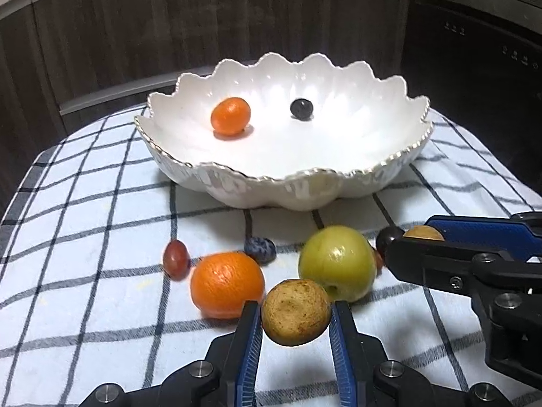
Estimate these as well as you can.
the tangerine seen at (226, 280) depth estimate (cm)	16.6
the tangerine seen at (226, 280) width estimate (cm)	4.2
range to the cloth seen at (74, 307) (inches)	7.3
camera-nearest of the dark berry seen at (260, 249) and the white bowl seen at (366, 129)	dark berry
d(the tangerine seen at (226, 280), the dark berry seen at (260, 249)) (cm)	5.3
